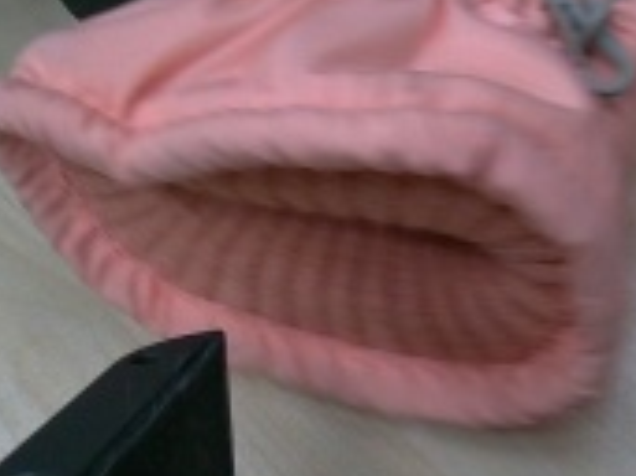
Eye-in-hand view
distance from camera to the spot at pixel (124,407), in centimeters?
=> Approx. 7.6 cm
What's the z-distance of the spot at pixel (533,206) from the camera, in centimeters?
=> Approx. 9.2 cm
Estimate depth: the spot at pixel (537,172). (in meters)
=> Approx. 0.092 m
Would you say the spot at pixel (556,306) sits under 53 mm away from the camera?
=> No
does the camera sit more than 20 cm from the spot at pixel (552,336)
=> No
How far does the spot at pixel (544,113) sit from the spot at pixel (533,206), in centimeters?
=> Approx. 1.2 cm
